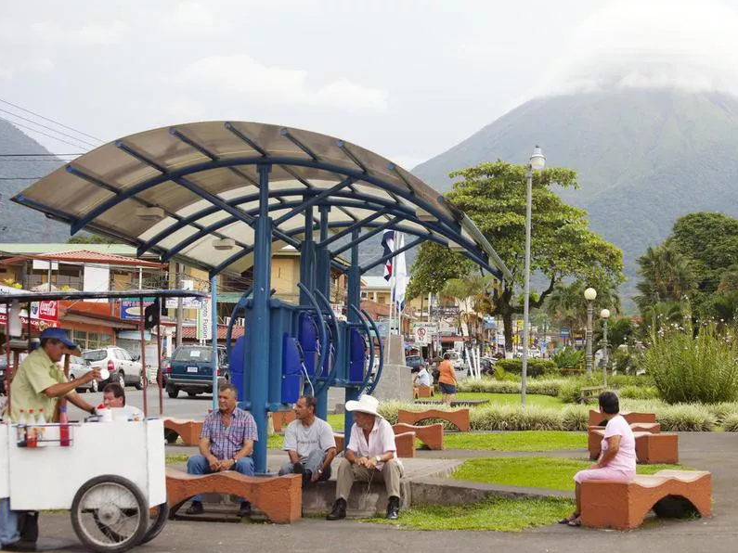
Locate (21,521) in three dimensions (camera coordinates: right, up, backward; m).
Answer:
(-2.67, -1.89, -8.60)

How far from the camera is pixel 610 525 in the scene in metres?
9.65

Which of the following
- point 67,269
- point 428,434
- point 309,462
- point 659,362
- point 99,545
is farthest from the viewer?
point 67,269

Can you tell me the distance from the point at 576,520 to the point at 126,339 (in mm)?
56957

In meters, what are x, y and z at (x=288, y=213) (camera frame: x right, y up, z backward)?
(-0.94, 0.73, -13.05)

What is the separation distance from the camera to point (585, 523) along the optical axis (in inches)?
384

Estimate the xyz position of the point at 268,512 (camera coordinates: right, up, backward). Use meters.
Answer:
(-0.90, -2.12, -10.02)

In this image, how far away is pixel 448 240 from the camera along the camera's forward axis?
1502 centimetres

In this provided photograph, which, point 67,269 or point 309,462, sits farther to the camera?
point 67,269

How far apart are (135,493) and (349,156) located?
14.3 ft

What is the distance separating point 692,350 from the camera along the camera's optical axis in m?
25.3

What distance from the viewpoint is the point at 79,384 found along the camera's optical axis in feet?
26.5

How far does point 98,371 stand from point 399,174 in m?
4.07

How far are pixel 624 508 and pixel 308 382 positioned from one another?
3.96m

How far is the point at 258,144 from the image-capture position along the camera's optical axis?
11.2m

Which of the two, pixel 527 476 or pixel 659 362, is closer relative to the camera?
pixel 527 476

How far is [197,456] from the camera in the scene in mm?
10516

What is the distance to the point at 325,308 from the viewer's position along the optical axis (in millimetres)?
13352

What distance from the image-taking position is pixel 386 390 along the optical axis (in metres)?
31.0

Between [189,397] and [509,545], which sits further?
[189,397]

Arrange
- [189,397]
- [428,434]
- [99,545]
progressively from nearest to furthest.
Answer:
[99,545], [428,434], [189,397]

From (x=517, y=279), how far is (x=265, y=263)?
42923mm

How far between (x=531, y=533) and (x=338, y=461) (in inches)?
167
